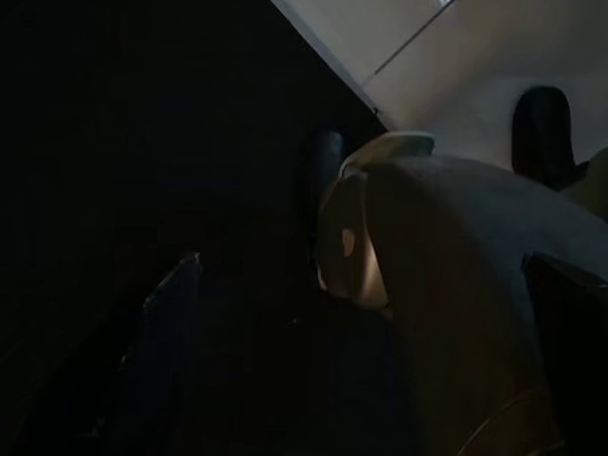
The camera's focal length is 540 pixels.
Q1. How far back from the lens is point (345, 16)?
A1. approx. 57.9 cm

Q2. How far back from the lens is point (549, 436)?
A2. approx. 9.5 cm

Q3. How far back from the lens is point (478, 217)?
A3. approx. 15.1 cm

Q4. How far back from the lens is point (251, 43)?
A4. approx. 59.5 cm

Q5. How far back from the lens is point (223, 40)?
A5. approx. 59.2 cm

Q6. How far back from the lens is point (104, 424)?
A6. approx. 6.9 cm

